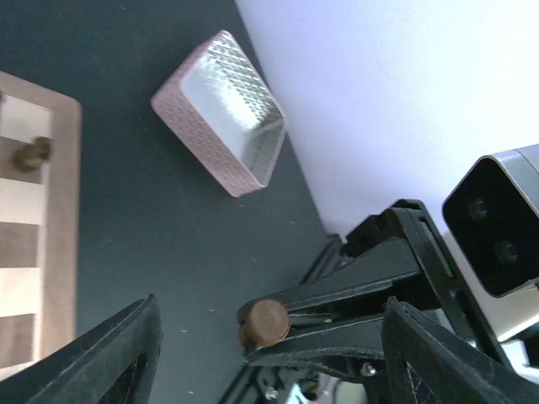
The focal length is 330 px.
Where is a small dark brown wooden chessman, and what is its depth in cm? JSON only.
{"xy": [30, 157], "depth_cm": 21.9}
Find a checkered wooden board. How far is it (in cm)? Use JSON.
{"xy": [38, 199], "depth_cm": 23.9}
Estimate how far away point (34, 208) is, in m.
0.24
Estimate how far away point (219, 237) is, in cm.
42.7
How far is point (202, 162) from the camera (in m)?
0.43
